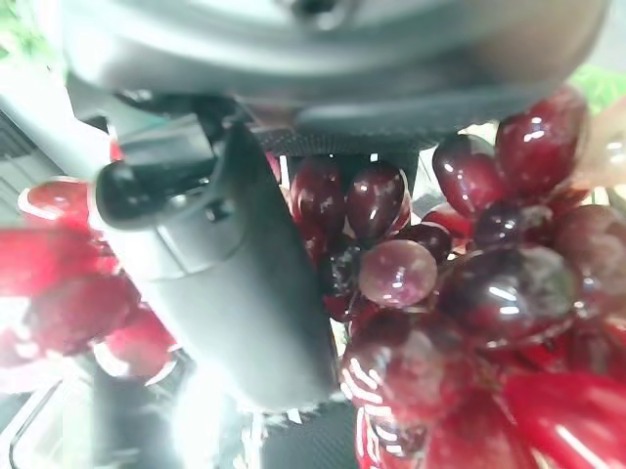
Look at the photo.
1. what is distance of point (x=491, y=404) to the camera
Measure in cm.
7.1 cm.
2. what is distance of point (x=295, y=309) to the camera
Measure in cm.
7.0 cm.
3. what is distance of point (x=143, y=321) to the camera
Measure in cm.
10.5 cm.
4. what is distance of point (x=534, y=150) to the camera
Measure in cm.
8.2 cm.
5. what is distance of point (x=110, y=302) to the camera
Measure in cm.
9.7 cm.
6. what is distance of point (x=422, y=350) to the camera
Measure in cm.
7.1 cm.
